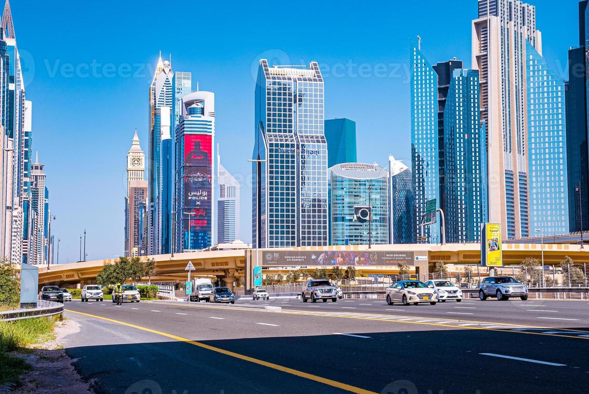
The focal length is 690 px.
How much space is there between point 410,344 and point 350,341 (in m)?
1.71

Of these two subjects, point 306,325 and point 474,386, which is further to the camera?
point 306,325

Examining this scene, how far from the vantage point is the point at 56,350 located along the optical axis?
1663 cm

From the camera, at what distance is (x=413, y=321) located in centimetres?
2348

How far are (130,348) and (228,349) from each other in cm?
266

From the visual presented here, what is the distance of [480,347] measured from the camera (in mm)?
14134

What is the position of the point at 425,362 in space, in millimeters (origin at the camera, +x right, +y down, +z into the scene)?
(2277, 2882, 12067)

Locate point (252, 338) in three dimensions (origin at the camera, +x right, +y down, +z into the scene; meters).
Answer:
(-1.10, 3.73, 18.33)

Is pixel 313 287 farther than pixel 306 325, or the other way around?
pixel 313 287

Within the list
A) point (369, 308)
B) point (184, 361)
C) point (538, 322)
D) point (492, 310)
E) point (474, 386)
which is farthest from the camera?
point (369, 308)

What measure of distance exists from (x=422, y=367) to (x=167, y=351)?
6.50 m

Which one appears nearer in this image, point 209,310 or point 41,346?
point 41,346

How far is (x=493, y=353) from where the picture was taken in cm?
1300

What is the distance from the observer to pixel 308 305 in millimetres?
44516

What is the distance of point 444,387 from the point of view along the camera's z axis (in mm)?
9428

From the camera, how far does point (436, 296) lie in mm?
39886

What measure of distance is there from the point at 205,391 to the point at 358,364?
3.31 m

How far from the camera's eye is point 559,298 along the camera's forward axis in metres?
53.3

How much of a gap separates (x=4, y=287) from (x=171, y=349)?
28221mm

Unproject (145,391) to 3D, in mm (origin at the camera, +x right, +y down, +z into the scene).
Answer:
(-2126, 2772, 9913)

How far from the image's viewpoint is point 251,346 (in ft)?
52.6

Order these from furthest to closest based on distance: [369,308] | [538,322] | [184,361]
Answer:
[369,308], [538,322], [184,361]

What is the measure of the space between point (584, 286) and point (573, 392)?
56.7 meters
